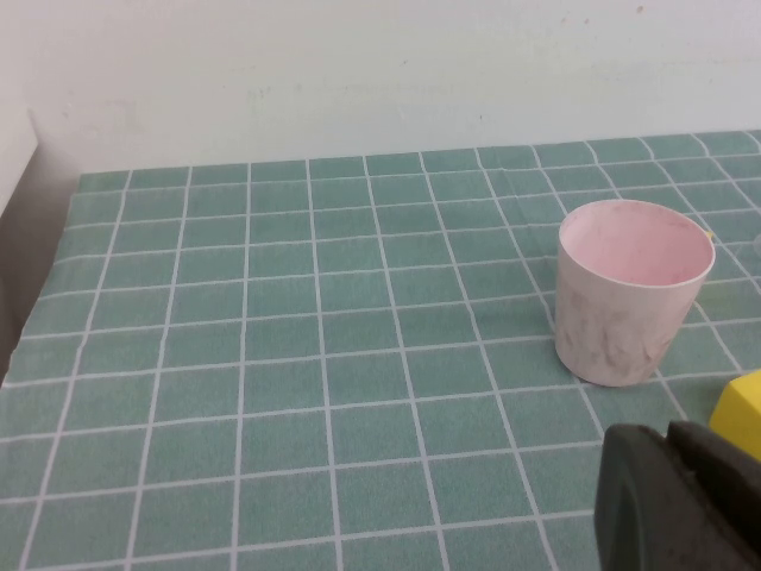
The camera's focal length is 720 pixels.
(1) Tell me how long the pink cup at pixel (x=630, y=292) is, end to end. (Unit: meters) Round it. Tell me briefly.
Solution: close to 0.11 m
